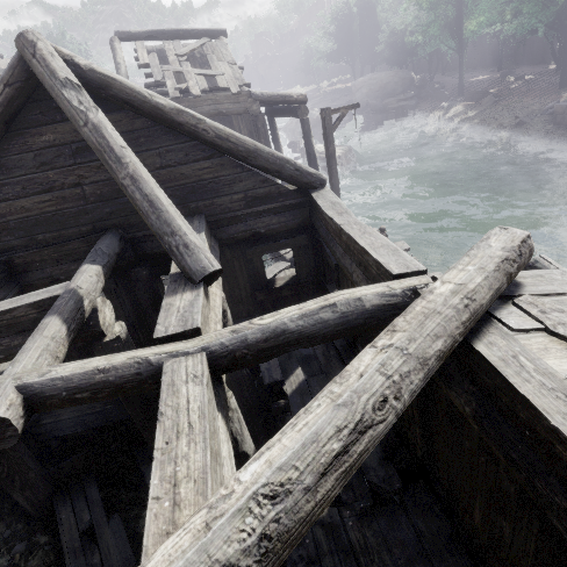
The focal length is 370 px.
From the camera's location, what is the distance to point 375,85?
4428 centimetres

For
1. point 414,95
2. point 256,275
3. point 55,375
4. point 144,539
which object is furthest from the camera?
point 414,95

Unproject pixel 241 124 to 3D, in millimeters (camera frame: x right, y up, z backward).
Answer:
(-1749, 6462, -15246)

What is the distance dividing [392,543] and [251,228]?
5681 mm

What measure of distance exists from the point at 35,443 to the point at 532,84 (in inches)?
1631

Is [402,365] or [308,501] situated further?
[402,365]

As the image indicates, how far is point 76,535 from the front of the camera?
6.15 m

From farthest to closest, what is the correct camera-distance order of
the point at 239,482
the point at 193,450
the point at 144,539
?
the point at 193,450 → the point at 144,539 → the point at 239,482

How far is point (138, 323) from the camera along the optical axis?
832cm

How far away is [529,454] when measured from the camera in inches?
100

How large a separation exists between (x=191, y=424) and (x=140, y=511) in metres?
5.74

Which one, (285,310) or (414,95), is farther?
(414,95)

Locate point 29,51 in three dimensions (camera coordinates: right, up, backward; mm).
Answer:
(-3692, 3365, -5335)

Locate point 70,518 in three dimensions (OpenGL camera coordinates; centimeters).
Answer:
(-379, -418, -638)

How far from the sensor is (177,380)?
123 inches

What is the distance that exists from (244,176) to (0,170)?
4.30 m

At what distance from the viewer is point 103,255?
243 inches

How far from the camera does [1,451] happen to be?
5766mm

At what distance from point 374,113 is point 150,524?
4700 centimetres

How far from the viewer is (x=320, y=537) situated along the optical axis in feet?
15.2

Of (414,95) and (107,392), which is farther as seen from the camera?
(414,95)

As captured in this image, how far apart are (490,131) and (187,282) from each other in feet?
99.4

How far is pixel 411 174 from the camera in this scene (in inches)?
1007
